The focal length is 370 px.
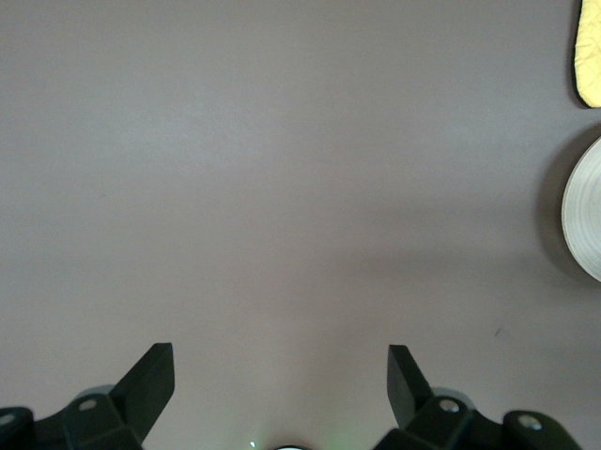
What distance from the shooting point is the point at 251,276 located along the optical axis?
0.658 metres

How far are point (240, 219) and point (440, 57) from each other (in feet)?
1.409

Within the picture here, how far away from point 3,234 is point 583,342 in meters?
1.084

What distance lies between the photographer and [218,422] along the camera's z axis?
711 mm

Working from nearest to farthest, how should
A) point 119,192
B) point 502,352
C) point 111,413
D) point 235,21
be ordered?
point 111,413
point 235,21
point 119,192
point 502,352

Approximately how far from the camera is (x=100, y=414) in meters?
0.100

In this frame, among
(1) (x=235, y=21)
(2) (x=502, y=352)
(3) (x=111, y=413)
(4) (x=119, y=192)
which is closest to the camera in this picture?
(3) (x=111, y=413)

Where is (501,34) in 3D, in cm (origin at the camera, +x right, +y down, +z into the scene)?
(32.1, -31.6, 58.4)

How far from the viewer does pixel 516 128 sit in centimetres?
61.0

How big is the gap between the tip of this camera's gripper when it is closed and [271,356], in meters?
0.553

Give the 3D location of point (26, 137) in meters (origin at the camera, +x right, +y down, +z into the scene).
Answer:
(-0.475, -0.158, 0.619)

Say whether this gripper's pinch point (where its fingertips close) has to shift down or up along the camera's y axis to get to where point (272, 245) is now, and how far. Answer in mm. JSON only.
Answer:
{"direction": "up", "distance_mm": 34}

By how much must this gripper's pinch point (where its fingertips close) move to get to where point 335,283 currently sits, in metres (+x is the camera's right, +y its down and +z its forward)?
(0.068, 0.036, 0.495)

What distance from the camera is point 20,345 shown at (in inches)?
27.03

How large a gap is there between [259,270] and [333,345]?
0.199m

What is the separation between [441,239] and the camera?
0.643 metres

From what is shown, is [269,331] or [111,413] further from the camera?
[269,331]

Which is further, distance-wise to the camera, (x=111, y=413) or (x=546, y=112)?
(x=546, y=112)

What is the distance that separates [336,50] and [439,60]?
169mm

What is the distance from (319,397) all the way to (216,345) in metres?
0.223

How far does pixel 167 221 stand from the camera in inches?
25.29

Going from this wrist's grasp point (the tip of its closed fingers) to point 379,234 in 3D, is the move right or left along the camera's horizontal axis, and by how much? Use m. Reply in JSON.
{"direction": "right", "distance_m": 0.145}

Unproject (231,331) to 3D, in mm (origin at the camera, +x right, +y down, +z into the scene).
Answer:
(-134, 191, 678)

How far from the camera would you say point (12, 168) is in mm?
629

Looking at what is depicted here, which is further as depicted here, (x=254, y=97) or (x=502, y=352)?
(x=502, y=352)

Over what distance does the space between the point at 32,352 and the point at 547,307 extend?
971mm

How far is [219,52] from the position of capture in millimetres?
593
